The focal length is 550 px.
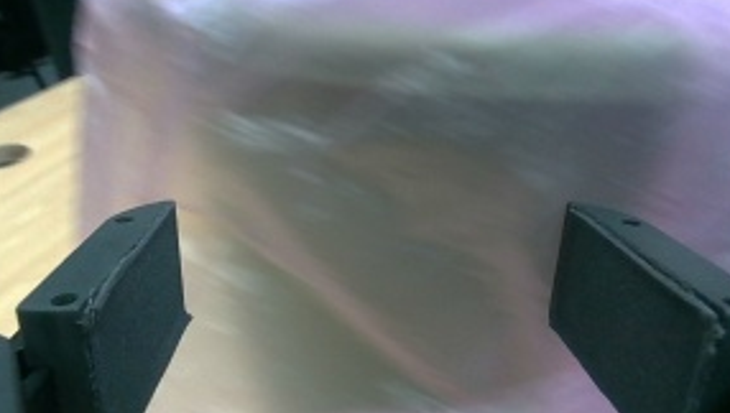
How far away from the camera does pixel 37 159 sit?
1.533ft

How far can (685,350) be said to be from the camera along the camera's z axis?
0.242 feet

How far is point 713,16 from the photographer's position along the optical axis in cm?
11.6

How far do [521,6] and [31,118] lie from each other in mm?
567

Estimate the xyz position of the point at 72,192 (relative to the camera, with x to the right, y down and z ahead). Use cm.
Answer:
(-23.2, -1.1, 42.2)

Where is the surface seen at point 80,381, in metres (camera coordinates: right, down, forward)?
(-0.036, 0.022, 0.066)

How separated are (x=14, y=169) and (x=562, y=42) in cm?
47.8

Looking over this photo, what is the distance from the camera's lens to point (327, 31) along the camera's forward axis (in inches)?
3.73

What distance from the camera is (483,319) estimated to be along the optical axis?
121mm

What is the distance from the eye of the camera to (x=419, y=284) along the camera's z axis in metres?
0.121

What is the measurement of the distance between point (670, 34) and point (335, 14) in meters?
0.066

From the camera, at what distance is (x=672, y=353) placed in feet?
0.249

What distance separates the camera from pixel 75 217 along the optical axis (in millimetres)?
392

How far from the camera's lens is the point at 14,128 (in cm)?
51.6

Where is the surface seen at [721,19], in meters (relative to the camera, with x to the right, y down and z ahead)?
(0.070, -0.037, 0.115)
